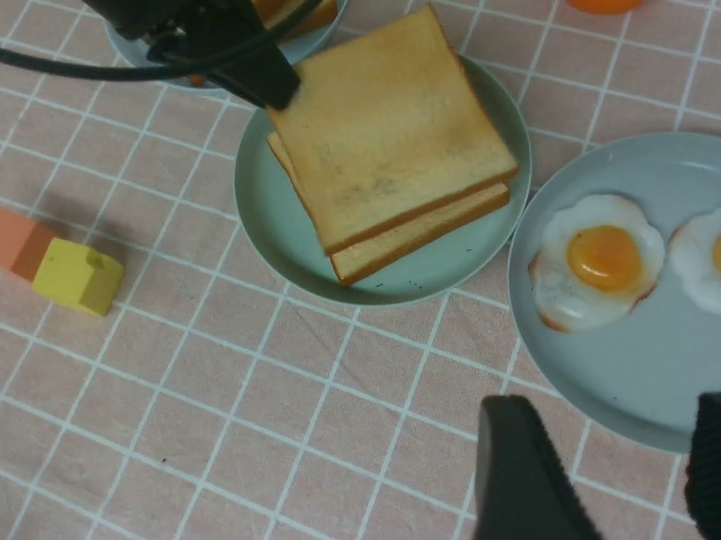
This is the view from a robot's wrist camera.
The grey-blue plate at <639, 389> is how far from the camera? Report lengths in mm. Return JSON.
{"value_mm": 378}
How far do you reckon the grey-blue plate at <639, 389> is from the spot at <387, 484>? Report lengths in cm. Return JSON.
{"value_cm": 14.8}
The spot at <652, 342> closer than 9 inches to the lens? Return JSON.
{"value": false}
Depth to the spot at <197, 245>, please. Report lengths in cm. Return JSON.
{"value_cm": 44.5}
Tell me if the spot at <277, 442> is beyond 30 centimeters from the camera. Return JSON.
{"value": true}
